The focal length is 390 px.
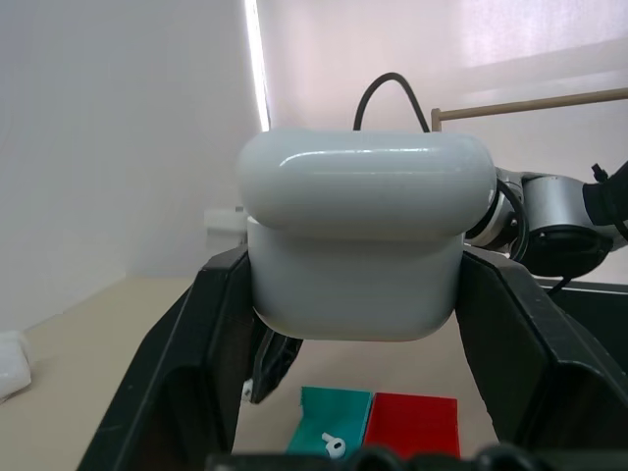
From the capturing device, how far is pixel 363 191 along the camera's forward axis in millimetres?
73

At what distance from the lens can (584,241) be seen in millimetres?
289

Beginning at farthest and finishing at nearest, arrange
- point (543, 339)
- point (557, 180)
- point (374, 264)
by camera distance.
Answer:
point (557, 180) → point (374, 264) → point (543, 339)

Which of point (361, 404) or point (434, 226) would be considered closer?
point (434, 226)

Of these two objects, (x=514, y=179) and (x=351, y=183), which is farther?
(x=514, y=179)

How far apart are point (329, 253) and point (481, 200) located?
1.28 inches

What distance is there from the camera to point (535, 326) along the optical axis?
0.062 metres

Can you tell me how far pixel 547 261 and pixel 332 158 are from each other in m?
0.297

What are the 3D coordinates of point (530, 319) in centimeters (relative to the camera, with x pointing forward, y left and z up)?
(6.3, -3.5, -1.4)

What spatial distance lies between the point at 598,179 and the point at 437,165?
0.307 meters

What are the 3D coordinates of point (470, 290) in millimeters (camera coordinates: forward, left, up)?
(87, -35, -12)

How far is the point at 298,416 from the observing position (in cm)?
36.2

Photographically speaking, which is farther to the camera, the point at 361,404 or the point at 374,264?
the point at 361,404

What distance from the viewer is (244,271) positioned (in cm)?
8.9

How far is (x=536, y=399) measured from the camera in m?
0.062

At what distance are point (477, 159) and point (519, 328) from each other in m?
0.032

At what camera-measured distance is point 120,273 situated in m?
0.858

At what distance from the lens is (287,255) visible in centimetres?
8.6

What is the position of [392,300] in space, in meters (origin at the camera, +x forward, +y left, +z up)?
(0.088, -0.018, -0.014)

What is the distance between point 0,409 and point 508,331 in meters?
0.552

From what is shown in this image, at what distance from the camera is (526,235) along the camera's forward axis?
0.962ft

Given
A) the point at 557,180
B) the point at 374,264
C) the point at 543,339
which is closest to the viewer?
the point at 543,339

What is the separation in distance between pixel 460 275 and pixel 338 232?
3.4cm
